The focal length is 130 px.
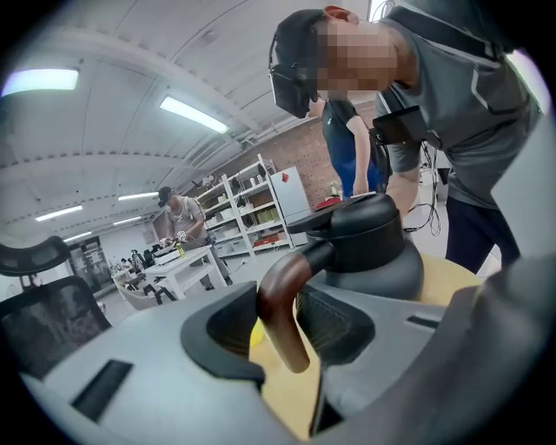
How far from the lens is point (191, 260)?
1100mm

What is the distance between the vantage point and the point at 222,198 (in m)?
3.177

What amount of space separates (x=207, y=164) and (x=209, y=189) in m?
0.690

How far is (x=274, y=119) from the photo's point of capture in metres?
2.704

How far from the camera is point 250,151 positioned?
3.161 metres

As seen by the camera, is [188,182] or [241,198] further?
[188,182]

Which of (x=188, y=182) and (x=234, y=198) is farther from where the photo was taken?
(x=188, y=182)

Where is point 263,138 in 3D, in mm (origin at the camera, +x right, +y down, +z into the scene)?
(-287, -1898, 2763)

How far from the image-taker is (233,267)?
277.4cm

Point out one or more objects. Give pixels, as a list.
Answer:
- kettle (374, 252)
- brown handle (281, 309)

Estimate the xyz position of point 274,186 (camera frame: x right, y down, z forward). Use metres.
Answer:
(-0.021, -0.658, 2.519)

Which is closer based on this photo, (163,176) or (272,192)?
(272,192)

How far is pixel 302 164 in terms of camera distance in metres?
2.851

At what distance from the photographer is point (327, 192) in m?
2.832

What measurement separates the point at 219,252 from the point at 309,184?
2.906 m

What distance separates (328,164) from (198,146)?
2.986 meters

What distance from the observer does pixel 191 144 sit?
2.440 metres

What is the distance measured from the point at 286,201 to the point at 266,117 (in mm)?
2030
